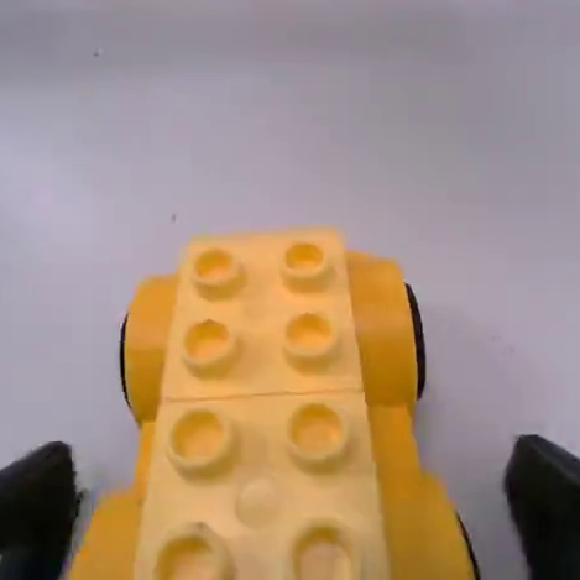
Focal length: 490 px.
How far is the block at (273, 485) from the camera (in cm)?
6.7
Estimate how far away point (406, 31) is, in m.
0.242
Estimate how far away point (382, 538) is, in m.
0.060
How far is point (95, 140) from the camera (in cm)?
20.2
